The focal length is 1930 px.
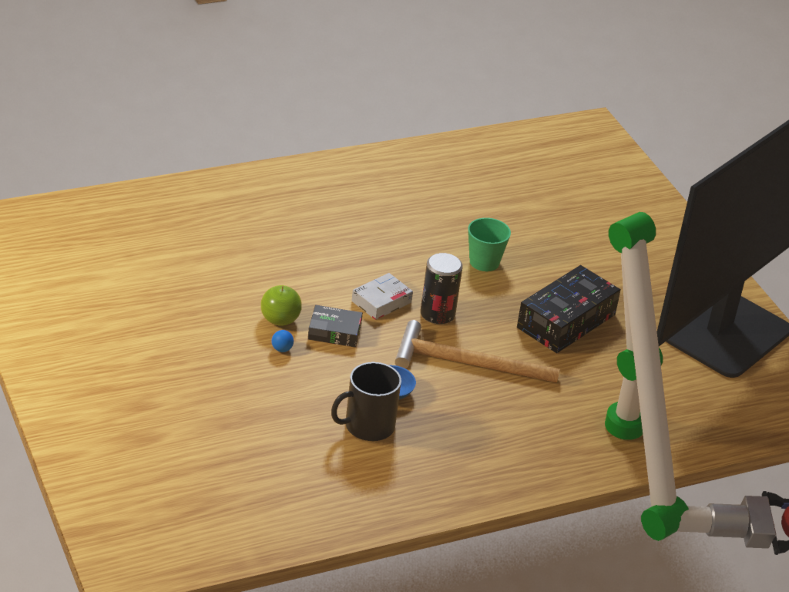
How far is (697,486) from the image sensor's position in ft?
15.037

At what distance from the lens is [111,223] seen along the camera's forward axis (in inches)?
146.43

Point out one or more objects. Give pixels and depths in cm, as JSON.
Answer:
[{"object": "monitor", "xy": [727, 253], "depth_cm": 342.4}, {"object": "box", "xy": [382, 296], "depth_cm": 357.7}]

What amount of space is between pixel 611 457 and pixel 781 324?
534mm

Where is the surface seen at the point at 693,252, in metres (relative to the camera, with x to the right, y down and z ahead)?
(0.509, -0.074, 3.294)

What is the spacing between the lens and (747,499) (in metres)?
3.116

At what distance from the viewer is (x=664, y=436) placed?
10.189 ft

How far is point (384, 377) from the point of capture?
332.2 cm

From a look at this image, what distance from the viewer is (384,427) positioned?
329.5cm

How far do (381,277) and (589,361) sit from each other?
421 millimetres

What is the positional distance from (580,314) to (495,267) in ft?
0.811

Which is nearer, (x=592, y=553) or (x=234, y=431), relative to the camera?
(x=234, y=431)

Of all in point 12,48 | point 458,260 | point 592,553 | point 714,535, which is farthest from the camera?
point 12,48

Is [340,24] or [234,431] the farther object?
[340,24]

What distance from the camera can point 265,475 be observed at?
321.5cm

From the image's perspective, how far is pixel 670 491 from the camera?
3084 millimetres

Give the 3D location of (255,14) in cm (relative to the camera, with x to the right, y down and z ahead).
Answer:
(-43.9, -88.9, 610.0)

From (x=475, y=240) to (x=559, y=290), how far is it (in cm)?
19.7
